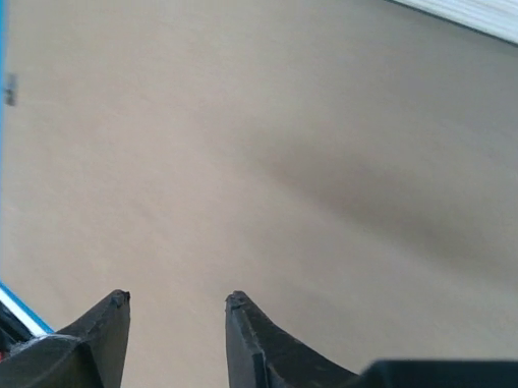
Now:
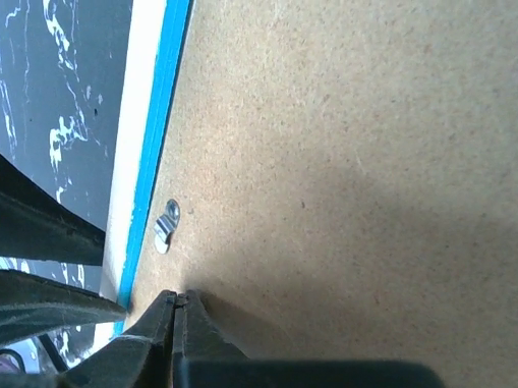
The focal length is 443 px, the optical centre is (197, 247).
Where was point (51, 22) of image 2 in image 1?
out of view
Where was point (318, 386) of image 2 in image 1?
on the gripper
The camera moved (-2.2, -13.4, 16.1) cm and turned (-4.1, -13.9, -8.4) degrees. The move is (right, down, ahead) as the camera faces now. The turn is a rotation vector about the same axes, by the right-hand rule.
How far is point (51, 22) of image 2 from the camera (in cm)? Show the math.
In image 1: out of view, so can't triangulate
Estimated depth ≈ 21.3 cm
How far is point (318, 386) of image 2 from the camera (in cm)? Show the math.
In image 1: it moves with the camera, so can't triangulate
Estimated depth ≈ 3.3 cm
